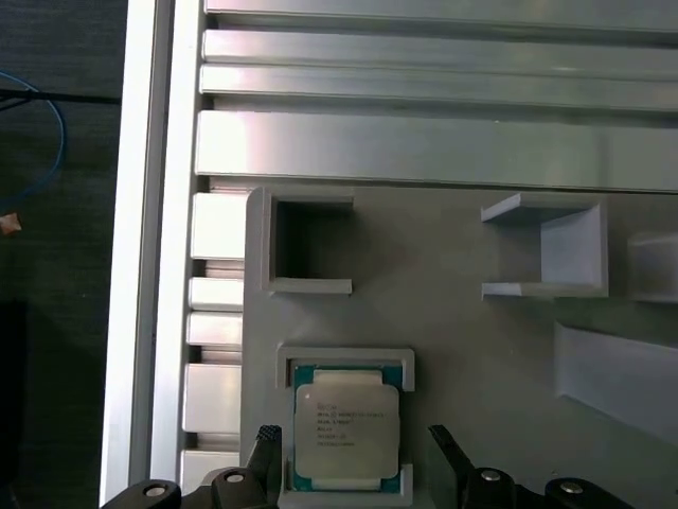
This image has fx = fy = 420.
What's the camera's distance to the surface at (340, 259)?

0.189 m.

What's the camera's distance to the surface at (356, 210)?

0.191 m.

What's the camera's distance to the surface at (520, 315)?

0.189 m.

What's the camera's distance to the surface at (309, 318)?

0.188 m.

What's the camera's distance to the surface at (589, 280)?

0.156 m.

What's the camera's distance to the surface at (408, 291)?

0.189 m.

